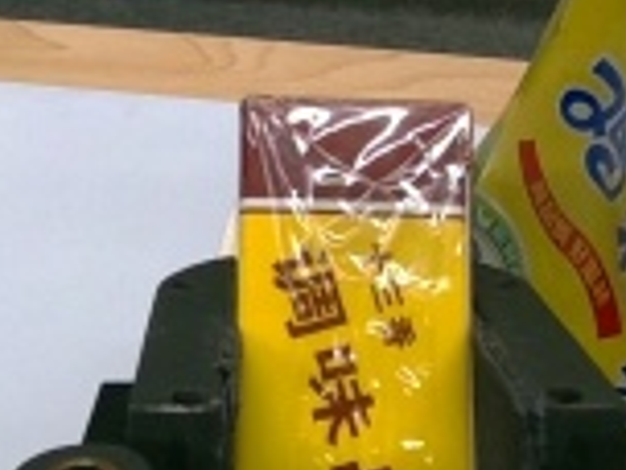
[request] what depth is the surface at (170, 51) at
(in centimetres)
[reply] Roughly 41.1 cm.
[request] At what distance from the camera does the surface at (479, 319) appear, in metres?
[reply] 0.094 m.
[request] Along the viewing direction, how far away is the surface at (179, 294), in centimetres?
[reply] Maybe 9.8 cm.
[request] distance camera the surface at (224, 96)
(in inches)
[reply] I'd estimate 15.1 in.
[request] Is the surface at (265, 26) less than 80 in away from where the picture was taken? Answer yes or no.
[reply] Yes
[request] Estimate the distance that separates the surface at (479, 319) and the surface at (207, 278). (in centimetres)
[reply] ~3.3 cm
